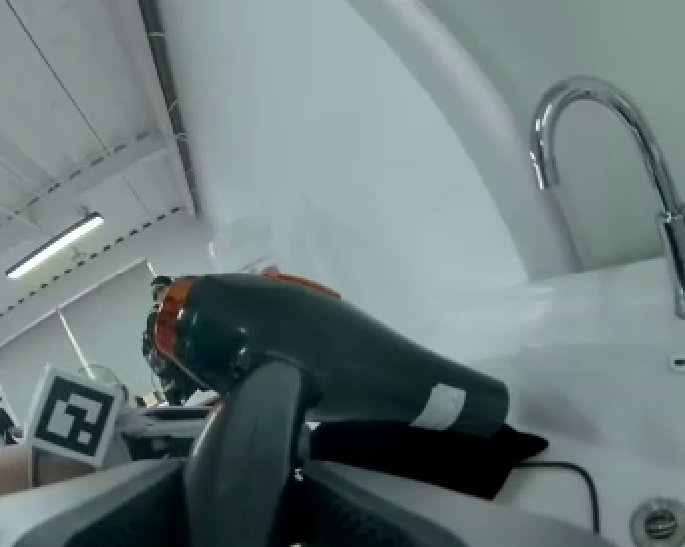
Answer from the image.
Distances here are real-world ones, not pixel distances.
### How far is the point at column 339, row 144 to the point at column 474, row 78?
0.367 metres

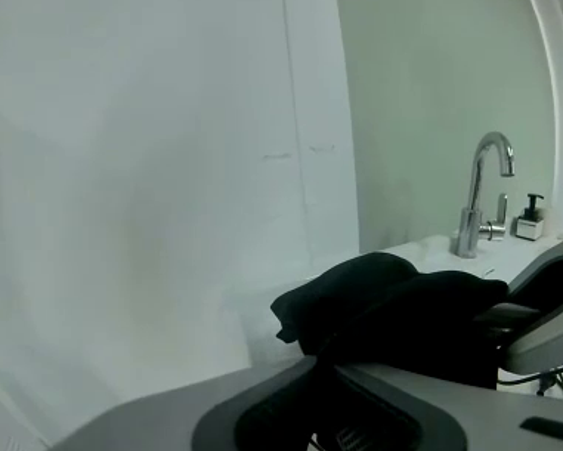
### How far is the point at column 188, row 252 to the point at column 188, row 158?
0.139 metres

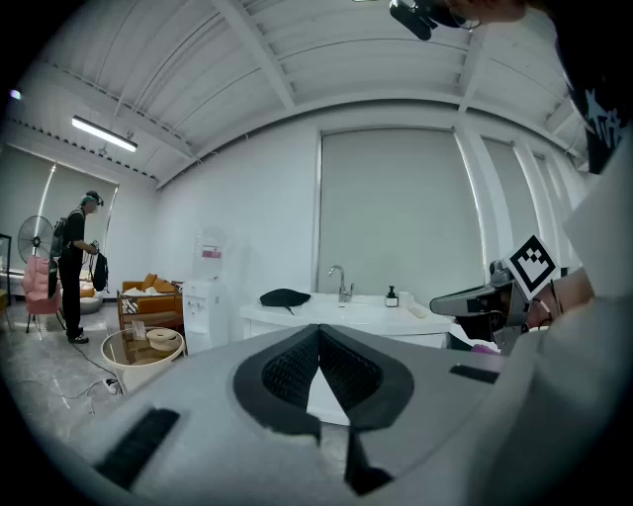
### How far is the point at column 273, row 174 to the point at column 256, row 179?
0.227 metres

